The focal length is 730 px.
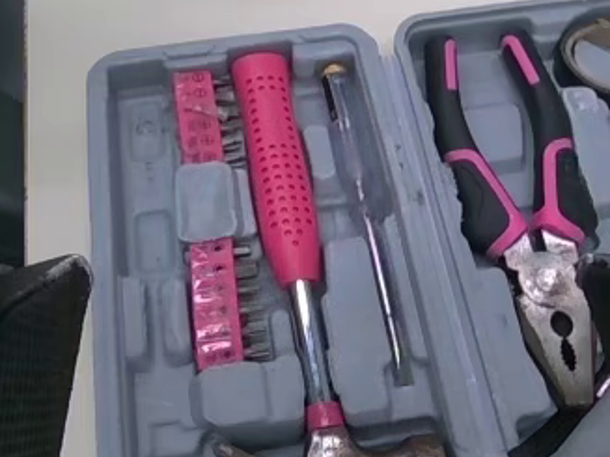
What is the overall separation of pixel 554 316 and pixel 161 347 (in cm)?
13.6

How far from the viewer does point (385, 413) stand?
0.789 feet

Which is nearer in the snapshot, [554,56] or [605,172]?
[605,172]

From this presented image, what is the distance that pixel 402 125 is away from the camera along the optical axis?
0.282 metres

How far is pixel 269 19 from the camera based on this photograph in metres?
0.331

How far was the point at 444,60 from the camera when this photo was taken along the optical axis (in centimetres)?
29.5

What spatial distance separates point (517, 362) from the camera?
0.802 feet

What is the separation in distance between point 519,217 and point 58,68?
206 mm

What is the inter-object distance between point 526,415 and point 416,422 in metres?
0.035

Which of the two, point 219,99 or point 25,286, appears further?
point 219,99

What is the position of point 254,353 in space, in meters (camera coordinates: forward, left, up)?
(0.249, 0.017, -0.043)

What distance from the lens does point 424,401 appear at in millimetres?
245

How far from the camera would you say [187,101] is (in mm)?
289

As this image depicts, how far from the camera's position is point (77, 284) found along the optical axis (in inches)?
3.83

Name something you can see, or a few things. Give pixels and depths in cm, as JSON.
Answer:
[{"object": "hammer", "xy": [291, 265], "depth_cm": 25.8}]

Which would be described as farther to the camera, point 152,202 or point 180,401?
point 152,202

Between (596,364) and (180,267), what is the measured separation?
0.490 ft

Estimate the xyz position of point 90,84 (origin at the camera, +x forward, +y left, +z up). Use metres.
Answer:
(0.288, 0.086, 0.057)
